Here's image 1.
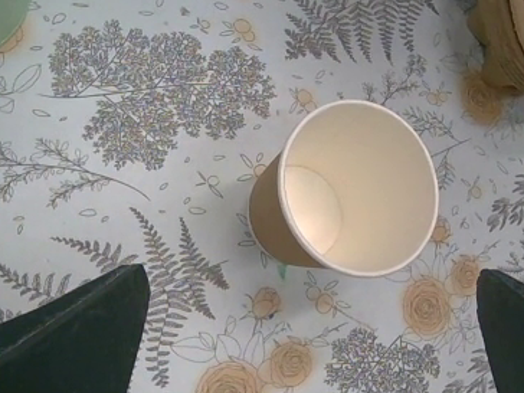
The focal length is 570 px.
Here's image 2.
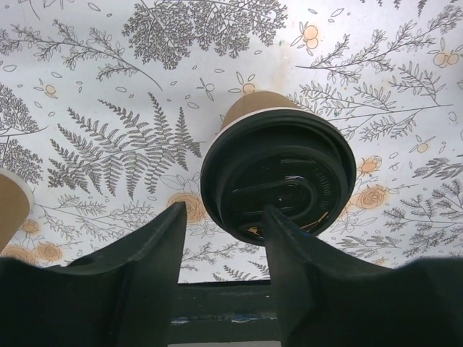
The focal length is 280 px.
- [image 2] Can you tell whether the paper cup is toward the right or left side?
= left
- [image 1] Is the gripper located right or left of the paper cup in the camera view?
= left
